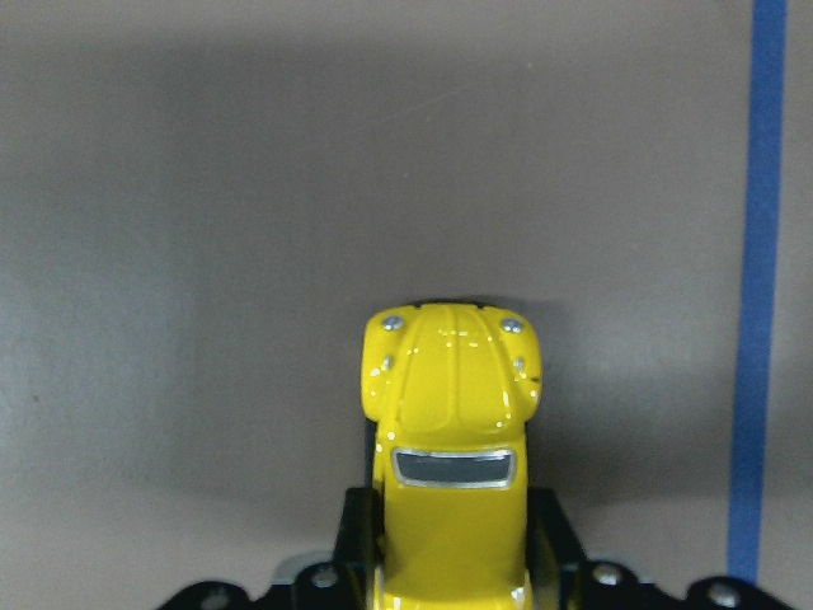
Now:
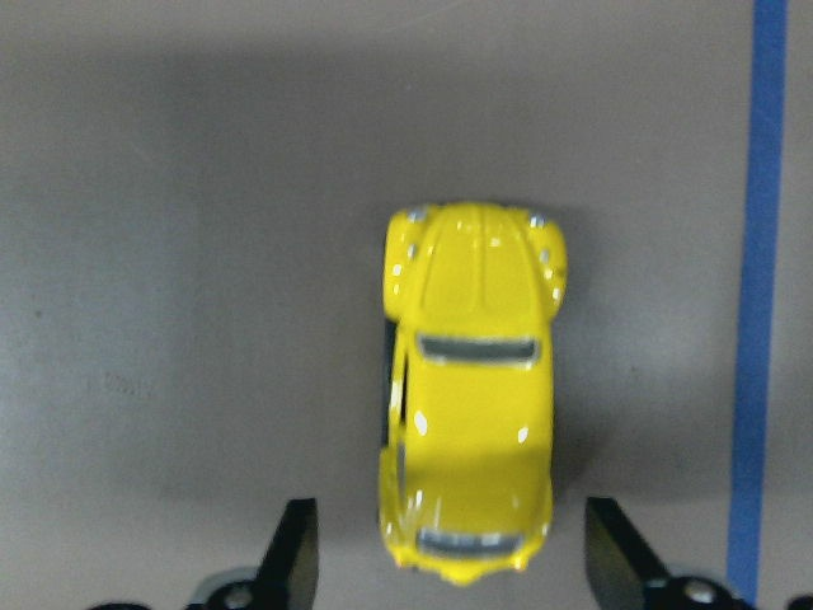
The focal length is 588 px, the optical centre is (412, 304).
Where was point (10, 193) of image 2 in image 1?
[8, 277]
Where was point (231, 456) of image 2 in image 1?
[230, 535]
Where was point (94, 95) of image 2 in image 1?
[91, 180]
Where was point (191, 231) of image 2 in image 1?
[188, 314]
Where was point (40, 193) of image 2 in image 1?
[38, 277]
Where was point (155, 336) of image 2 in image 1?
[153, 417]
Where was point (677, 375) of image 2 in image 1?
[673, 453]
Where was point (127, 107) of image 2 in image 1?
[124, 191]
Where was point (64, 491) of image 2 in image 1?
[64, 569]
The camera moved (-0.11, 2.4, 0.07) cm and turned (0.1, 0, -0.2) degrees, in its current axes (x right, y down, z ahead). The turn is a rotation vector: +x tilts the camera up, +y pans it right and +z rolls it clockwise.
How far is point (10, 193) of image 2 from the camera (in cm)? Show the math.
Same point in image 1: (8, 277)
Lens distortion: small
Corrected for the turn = (8, 277) rotated by (-0.1, 0, 0.2) degrees = (8, 277)
Disparity in y = 277 - 193 = 84 px
Pixels from centre = 277 - 304 = -27 px
Depth = (focal length × move down - pixels from centre × move ahead) / disparity = (588 × 2.4 - (-27) × 0.07) / 84 = (1411.2 - (-1.89)) / 84 = 1413.09 / 84 = 16.8 cm
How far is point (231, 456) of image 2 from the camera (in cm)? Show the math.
Same point in image 1: (230, 535)
Lens distortion: small
Corrected for the turn = (230, 535) rotated by (-0.1, 0, 0.2) degrees = (229, 536)
Disparity in y = 536 - 456 = 80 px
Pixels from centre = 536 - 304 = 232 px
Depth = (focal length × move down - pixels from centre × move ahead) / disparity = (588 × 2.4 - 232 × 0.07) / 80 = (1411.2 - 16.24) / 80 = 1394.96 / 80 = 17.4 cm
